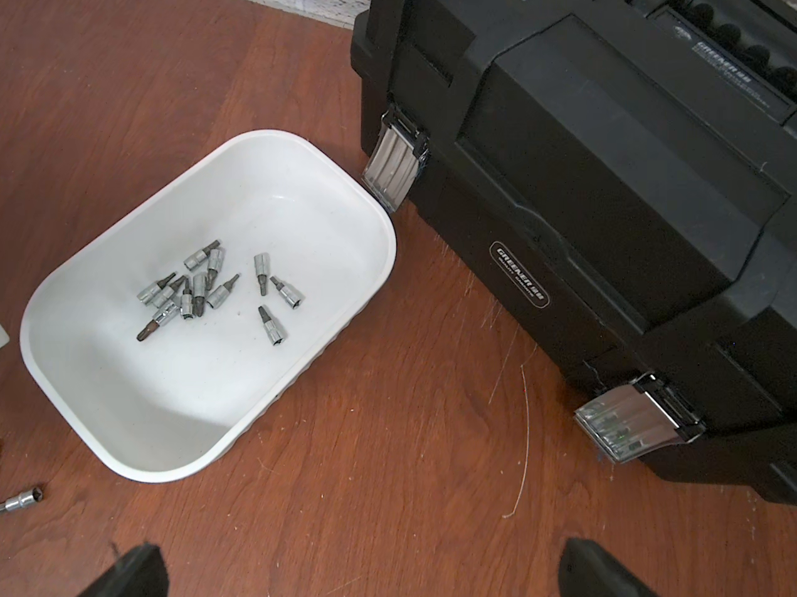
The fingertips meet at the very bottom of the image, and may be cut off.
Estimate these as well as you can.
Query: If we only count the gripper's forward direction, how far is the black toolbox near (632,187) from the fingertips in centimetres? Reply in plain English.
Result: Around 16.2 cm forward.
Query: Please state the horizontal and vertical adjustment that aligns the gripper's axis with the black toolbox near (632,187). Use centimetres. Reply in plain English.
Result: I'd say 13.4 cm right and 5.2 cm up.
